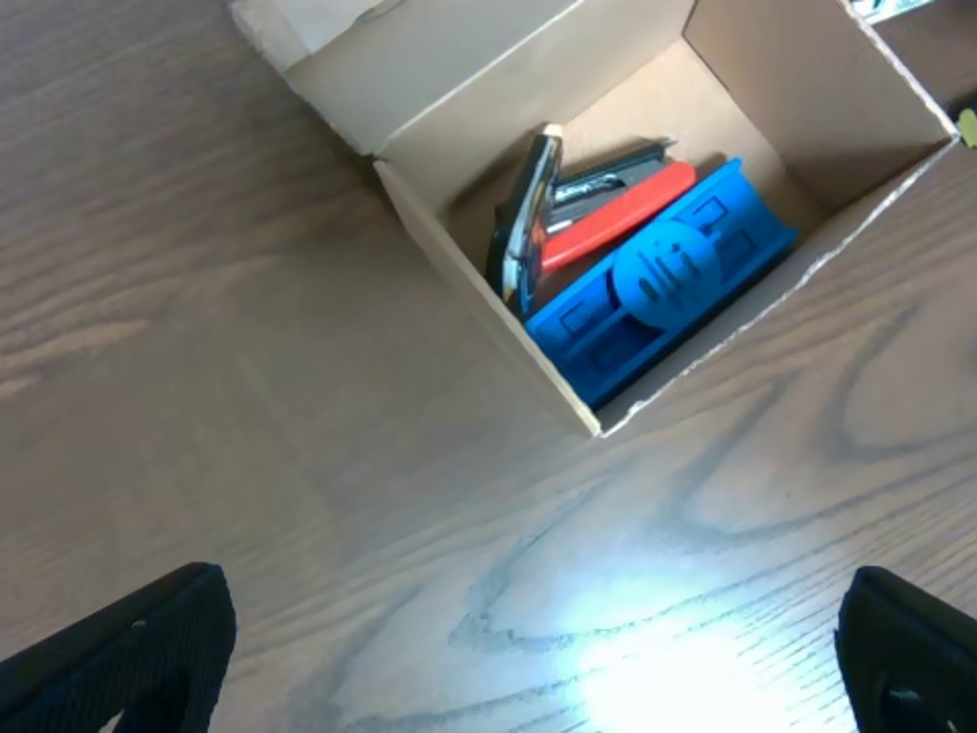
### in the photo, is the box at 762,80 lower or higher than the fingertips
higher

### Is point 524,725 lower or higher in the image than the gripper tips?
lower

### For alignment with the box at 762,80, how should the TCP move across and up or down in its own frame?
11.7 cm right, 5.7 cm up

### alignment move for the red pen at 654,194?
6.2 cm right, 0.5 cm up

